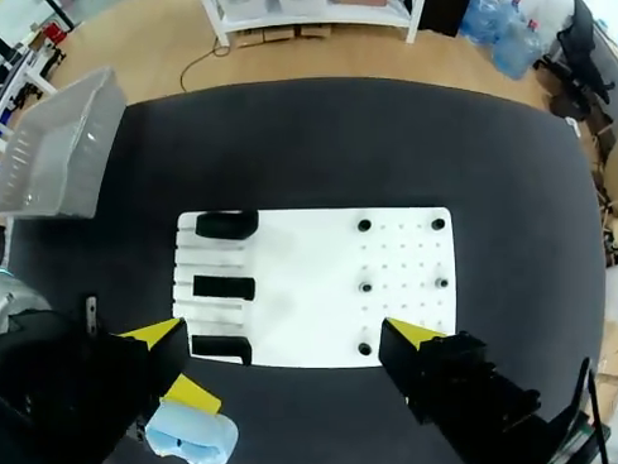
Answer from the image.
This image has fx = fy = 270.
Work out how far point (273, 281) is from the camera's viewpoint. 25.4cm
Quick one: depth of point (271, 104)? 30.8cm
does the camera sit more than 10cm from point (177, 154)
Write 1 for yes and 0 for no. 1
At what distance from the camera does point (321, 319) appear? 24.5cm
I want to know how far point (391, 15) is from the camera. 112.4cm
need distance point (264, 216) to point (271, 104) 15.1cm
